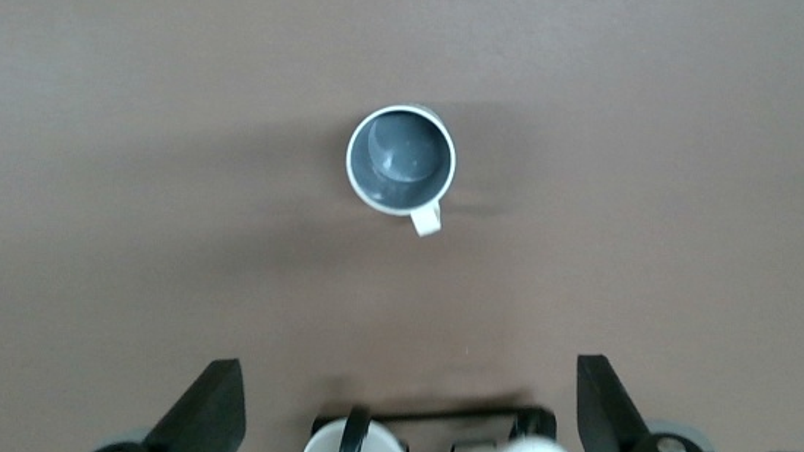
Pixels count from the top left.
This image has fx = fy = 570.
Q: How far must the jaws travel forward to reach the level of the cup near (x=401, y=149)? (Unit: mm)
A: 361
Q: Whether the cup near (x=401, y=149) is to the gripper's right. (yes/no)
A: No.
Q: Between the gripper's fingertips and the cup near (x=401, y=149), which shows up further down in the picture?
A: The gripper's fingertips.
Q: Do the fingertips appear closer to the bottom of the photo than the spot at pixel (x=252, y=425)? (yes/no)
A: No.
